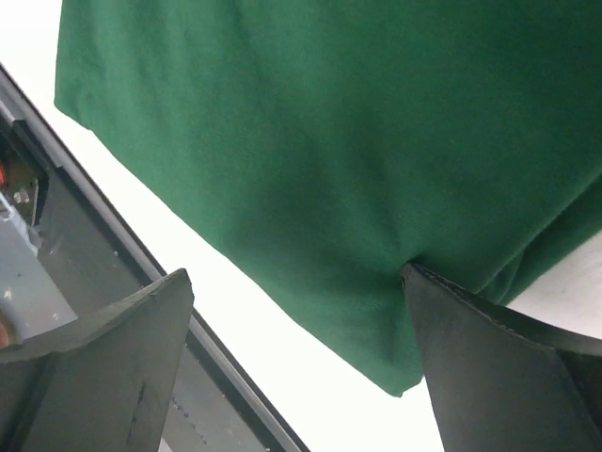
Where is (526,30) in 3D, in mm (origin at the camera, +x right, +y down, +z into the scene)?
(68, -60, 109)

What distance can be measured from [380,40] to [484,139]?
2.00 inches

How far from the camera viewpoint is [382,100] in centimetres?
13.9

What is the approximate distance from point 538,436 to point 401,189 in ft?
0.309

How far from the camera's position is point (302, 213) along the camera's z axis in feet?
0.568

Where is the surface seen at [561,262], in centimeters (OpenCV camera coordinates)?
(9.3, 1.1, 12.9)

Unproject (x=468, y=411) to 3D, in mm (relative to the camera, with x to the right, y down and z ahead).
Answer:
(44, 47, 94)

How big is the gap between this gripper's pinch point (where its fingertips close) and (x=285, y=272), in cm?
3.9

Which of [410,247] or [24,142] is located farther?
[24,142]

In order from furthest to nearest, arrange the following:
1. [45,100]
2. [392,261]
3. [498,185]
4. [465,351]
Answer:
[45,100] → [392,261] → [498,185] → [465,351]

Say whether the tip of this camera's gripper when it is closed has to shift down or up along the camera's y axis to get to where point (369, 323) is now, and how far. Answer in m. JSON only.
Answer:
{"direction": "down", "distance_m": 0.026}

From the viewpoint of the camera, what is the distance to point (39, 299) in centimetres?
42.7

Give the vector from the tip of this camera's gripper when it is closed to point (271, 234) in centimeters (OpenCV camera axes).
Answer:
(-1.3, -1.6, 3.5)

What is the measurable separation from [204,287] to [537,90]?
0.694 ft

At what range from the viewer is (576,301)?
0.415ft

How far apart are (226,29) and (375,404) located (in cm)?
19.8

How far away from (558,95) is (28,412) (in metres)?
0.152

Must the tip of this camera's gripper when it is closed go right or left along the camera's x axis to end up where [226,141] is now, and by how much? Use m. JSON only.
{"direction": "left", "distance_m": 0.035}

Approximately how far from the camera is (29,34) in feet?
0.905

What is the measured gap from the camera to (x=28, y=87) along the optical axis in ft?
0.984

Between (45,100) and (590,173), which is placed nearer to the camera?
(590,173)

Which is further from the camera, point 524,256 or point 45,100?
point 45,100

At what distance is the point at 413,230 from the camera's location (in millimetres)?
147

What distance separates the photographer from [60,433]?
69mm

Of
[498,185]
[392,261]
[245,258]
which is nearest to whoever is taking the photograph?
[498,185]

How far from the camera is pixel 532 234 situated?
5.04 inches

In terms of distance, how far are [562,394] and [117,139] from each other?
24.2cm
